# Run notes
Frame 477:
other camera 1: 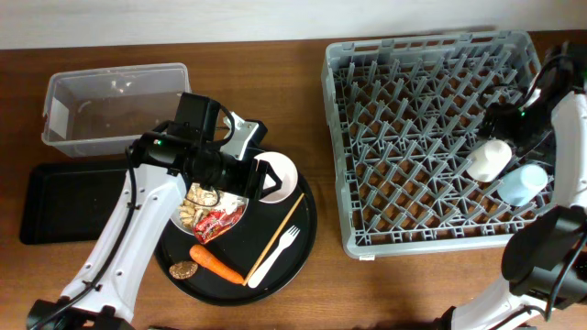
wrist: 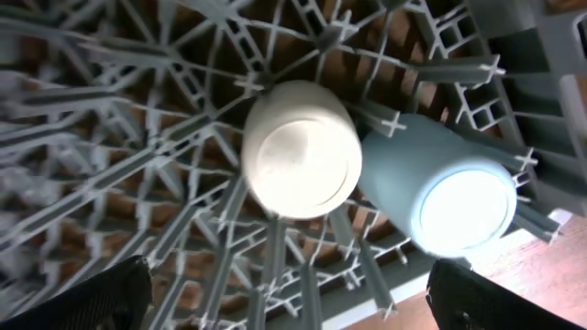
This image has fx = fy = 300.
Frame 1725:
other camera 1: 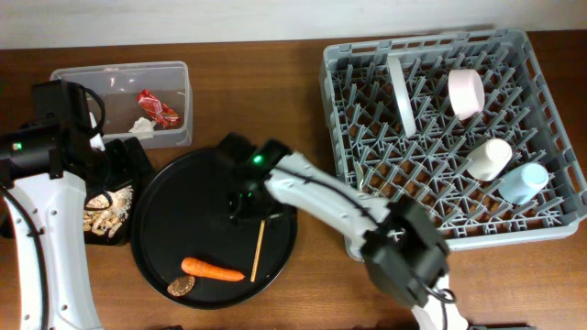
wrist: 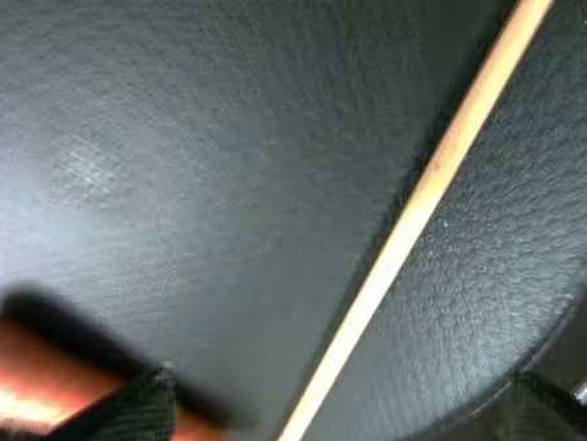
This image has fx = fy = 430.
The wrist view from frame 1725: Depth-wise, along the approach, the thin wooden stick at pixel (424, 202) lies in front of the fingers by 5 cm.
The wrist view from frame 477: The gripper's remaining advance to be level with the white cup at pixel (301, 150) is 6 cm.
